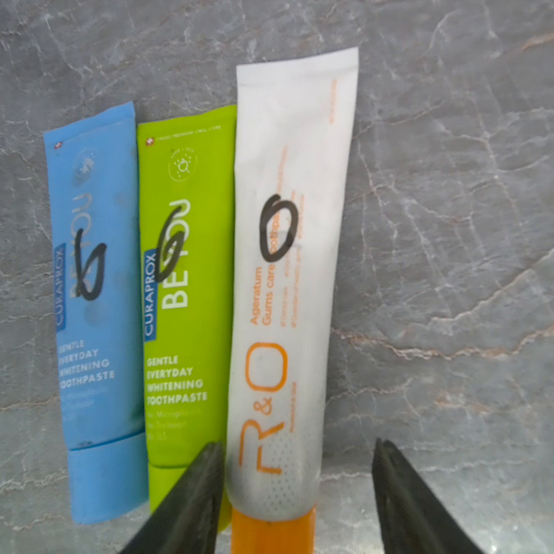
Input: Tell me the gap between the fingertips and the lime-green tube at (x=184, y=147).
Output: 11.7 cm
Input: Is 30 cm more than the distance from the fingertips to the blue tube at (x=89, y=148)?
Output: yes
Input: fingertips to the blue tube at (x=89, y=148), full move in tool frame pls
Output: 9.0 cm left; 7.5 cm up; 8.2 cm forward
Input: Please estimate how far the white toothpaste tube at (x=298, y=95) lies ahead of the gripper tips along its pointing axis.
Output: 7.4 cm
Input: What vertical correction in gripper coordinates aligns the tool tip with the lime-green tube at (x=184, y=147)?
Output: 7.6 cm up
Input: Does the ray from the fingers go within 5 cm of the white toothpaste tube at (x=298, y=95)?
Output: no
